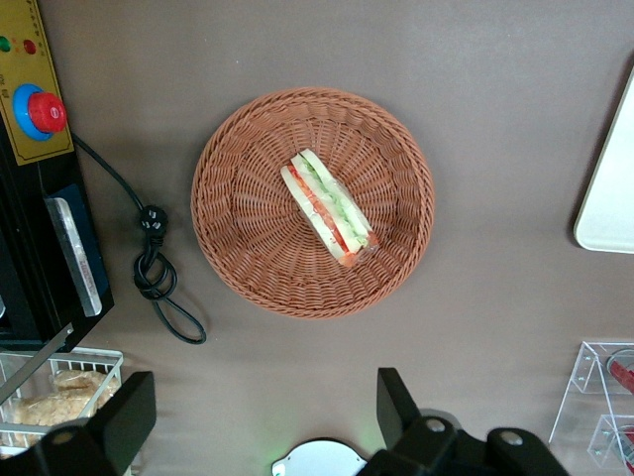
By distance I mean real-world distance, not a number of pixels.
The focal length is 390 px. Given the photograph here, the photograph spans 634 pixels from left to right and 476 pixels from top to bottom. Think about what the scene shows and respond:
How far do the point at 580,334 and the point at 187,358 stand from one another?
2.041 feet

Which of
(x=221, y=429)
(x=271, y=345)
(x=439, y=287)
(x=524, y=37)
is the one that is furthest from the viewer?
(x=221, y=429)

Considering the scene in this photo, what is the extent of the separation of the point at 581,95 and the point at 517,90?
78mm

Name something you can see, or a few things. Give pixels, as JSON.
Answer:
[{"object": "coiled black cable", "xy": [155, 281]}]

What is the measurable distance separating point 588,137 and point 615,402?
45.6 centimetres

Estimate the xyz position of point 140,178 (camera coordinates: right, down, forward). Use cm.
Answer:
(-23.9, -8.5, 50.9)

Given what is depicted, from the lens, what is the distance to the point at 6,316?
1.424 ft

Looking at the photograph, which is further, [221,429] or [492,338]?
[221,429]

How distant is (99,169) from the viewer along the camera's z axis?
504 mm

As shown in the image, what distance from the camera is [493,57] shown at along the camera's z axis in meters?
0.444

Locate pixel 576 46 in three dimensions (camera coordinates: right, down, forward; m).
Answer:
(0.294, -0.226, 0.439)

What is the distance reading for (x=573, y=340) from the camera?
1.960 ft

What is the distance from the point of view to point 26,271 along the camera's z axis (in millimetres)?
411

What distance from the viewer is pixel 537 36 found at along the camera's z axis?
435mm

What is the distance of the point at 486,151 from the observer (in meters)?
0.486

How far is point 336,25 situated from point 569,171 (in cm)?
34.6

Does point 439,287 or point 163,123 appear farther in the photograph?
point 439,287

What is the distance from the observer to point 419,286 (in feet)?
1.849
